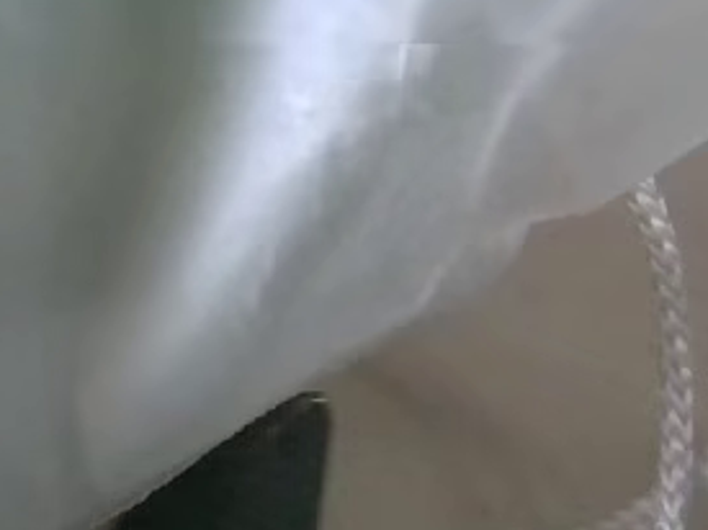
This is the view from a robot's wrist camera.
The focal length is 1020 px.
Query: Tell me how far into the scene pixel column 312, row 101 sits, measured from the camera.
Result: 0.067 m.
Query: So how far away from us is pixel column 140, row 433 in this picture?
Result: 0.076 m.
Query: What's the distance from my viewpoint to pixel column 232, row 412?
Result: 0.077 m.
